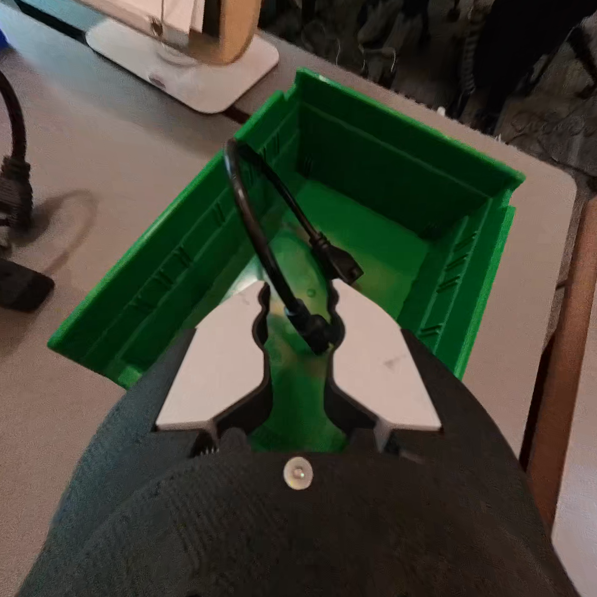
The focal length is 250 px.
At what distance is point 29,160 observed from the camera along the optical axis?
28.2cm

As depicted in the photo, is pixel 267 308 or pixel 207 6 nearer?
pixel 267 308

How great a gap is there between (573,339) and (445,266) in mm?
176

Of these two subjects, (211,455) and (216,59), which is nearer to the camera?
(211,455)

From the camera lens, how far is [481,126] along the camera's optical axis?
4.291 ft

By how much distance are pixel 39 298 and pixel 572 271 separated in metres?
0.58

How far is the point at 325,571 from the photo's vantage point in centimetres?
3.9

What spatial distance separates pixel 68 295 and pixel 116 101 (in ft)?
0.85

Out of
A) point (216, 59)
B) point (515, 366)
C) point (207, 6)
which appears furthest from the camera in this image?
point (515, 366)

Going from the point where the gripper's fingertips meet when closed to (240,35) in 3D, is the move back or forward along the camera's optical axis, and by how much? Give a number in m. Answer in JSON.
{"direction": "forward", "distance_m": 0.069}

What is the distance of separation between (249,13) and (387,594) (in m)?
0.33

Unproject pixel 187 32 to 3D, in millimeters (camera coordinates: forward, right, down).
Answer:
(208, -92, -222)

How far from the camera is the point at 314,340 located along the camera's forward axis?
0.17 metres

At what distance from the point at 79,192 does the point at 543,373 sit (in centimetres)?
55.6

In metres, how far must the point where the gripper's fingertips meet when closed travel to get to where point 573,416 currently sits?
0.30

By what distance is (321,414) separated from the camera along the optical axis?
231mm

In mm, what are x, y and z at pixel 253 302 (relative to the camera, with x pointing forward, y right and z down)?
(108, -19, 2)

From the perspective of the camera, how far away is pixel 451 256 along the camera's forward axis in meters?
0.23

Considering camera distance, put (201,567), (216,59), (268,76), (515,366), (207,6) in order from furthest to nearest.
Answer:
(268,76) > (515,366) > (216,59) > (207,6) > (201,567)

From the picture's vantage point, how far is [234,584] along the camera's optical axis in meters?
0.04

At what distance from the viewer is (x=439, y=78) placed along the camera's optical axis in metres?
1.43

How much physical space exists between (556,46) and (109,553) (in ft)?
7.59

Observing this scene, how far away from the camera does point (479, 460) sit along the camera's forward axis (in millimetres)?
56

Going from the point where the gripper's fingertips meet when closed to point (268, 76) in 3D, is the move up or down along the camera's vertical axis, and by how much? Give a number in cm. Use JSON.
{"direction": "up", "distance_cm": 30.5}

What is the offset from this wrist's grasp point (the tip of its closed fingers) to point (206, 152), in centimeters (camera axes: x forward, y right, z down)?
(16.2, -11.3, -17.1)

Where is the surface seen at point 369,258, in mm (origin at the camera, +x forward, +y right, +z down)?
(281, 80, -45)

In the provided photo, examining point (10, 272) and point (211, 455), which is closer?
point (211, 455)
